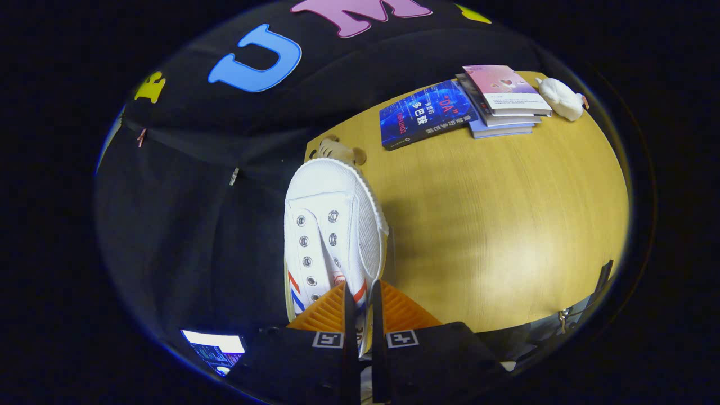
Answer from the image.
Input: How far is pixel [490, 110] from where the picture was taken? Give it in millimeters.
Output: 269 mm
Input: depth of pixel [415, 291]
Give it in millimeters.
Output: 360 mm
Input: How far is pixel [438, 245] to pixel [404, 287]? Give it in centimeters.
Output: 13.4 cm
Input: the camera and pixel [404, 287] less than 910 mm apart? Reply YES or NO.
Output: YES
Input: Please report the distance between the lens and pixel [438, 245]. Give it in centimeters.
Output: 36.2 cm
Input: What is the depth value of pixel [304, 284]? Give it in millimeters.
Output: 139 mm
